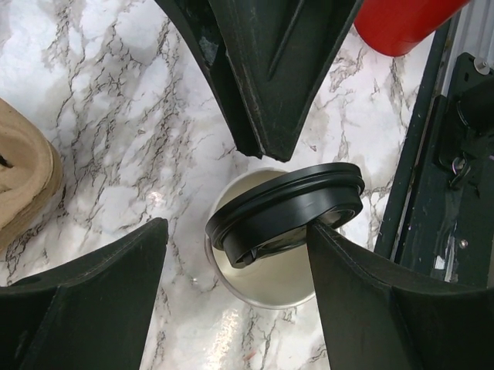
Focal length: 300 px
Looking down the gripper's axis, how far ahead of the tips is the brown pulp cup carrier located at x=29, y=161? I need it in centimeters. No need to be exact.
7 centimeters
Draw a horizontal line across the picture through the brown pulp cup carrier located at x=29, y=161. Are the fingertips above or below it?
Below
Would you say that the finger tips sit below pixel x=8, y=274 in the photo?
No
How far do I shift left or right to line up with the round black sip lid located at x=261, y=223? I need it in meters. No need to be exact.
Right: 0.01 meters
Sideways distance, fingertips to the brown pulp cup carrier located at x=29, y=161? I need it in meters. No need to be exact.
Left: 0.15 meters
